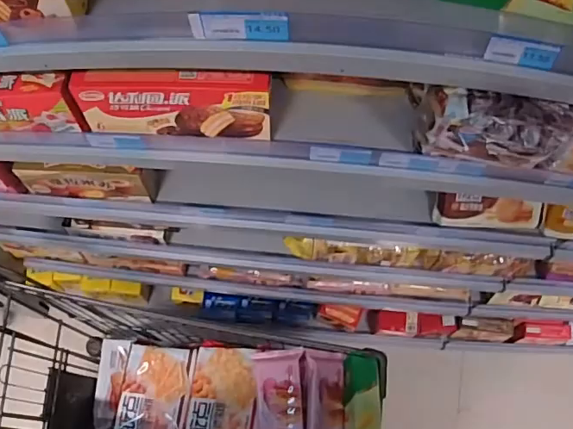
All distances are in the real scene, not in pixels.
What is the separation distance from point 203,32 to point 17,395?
68.1 centimetres

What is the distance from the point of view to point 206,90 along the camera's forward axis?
60.8 centimetres

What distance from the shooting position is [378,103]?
0.74m

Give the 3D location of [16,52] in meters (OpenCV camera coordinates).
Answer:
(-0.278, -0.178, 0.494)

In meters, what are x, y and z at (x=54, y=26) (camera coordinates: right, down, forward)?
(-0.224, -0.195, 0.476)

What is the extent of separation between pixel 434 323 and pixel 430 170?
90.6 cm

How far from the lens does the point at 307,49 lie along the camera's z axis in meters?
0.49

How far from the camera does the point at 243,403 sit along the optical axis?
0.88m

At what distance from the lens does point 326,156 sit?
2.243 ft

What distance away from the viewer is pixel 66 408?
894mm

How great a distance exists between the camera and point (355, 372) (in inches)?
35.34

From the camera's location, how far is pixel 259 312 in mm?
1428

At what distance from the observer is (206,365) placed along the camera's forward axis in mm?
939

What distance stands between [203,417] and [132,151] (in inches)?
18.90

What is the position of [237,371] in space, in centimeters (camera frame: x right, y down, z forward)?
(-7.8, 28.0, 92.3)

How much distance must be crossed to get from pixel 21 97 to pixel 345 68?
416 millimetres
